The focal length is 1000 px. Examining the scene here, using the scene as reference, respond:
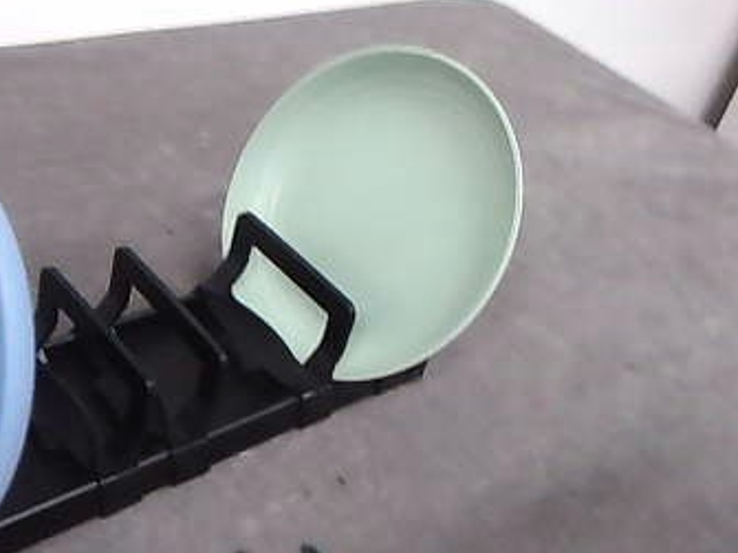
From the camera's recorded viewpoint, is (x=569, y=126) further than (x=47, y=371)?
Yes

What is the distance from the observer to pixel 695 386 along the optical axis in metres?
0.702

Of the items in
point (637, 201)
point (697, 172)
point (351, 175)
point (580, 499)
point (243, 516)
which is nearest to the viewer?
point (243, 516)

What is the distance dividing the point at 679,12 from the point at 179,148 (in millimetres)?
986

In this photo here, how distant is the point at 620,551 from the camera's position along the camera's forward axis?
563 mm

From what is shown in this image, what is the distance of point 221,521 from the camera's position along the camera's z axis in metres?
0.511

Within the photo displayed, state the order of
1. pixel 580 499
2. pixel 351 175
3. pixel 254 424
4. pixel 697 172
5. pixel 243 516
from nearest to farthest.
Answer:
1. pixel 243 516
2. pixel 254 424
3. pixel 580 499
4. pixel 351 175
5. pixel 697 172

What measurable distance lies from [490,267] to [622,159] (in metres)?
0.441

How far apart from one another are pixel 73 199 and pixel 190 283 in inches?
4.55

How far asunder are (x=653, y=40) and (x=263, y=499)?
1194 mm

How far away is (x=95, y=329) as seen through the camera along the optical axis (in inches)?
19.47

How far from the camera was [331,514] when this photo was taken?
1.748ft

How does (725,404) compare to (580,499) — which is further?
(725,404)

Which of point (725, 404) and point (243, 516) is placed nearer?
point (243, 516)

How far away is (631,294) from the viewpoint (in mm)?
778

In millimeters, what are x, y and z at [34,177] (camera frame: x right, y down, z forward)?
(-242, -72, 712)

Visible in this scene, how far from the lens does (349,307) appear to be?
1.823 ft

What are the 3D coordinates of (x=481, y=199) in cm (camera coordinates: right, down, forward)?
(6.3, -4.3, 57.6)

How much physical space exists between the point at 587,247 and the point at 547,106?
9.27 inches

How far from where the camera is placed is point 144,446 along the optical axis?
0.503 meters

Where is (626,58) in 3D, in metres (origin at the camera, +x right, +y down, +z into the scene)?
(0.367, -0.311, 1.509)

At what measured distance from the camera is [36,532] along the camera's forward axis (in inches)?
18.40

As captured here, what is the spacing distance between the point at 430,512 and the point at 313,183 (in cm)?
22.4
